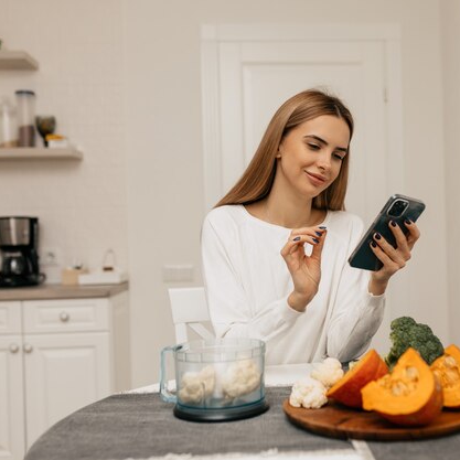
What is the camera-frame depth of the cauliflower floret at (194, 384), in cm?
89.4
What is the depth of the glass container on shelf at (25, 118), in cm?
332.6
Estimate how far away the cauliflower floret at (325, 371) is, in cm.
94.4
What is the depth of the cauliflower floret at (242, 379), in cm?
89.6
